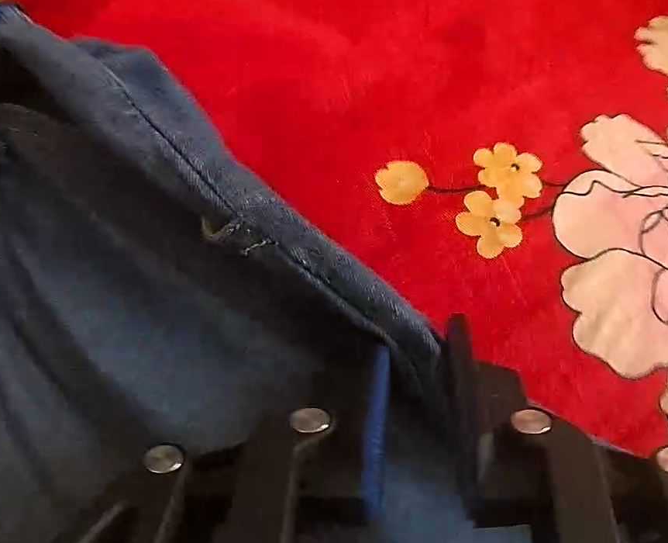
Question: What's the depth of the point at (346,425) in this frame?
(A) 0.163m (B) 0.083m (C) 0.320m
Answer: (B) 0.083m

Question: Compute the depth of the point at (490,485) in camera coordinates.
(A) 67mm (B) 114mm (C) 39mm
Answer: (A) 67mm

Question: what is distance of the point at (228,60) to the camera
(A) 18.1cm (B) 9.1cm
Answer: (A) 18.1cm

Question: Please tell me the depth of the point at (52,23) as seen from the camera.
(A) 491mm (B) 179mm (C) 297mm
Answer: (B) 179mm

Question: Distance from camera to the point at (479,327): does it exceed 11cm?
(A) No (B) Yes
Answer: (B) Yes

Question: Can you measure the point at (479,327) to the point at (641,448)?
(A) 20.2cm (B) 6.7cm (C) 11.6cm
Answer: (B) 6.7cm

